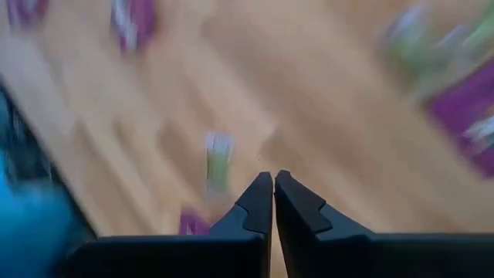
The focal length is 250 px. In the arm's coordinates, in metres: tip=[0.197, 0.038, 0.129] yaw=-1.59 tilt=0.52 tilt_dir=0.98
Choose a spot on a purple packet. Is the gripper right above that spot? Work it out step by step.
Purple packet: pixel (461, 108)
Where the gripper would land: (325, 148)
Error right in the picture ≈ 0.098 m
Error up in the picture ≈ 0.036 m
Picture right, in the arm's axes = (cos(yaw), sin(yaw)) = (cos(-1.59), sin(-1.59)) = (-0.019, -1.000)
Picture up, in the arm's axes = (-sin(yaw), cos(yaw)) = (1.000, -0.019)
Move = error right · picture right + error up · picture up = 0.098 · (-0.019, -1.000) + 0.036 · (1.000, -0.019) = (0.034, -0.099) m
Goal = tip + move = (0.197, 0.038) + (0.034, -0.099) = (0.231, -0.061) m
Distance to move = √(0.034² + (-0.099)²) = 0.105 m
Lined up (within 0.02 m)? 0.105 ≥ 0.02, so no
